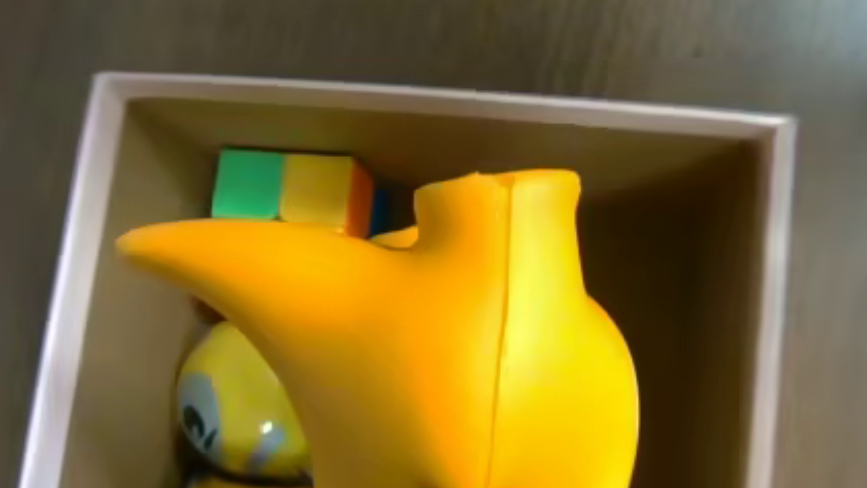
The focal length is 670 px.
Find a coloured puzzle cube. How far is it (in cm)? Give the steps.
Pixel: (291, 186)
Edges: (217, 178), (370, 198)
Apparent size = sqrt((370 - 217)^2 + (198 - 178)^2) = 154 px
True size: about 5.4 cm
Depth = focal length * true size / apparent size = 670 * 5.4 / 154 = 23.5 cm
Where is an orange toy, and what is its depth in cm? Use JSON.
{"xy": [437, 338], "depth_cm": 9.7}
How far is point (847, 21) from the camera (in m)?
0.259
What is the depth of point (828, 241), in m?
0.253
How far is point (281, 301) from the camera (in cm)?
10.3
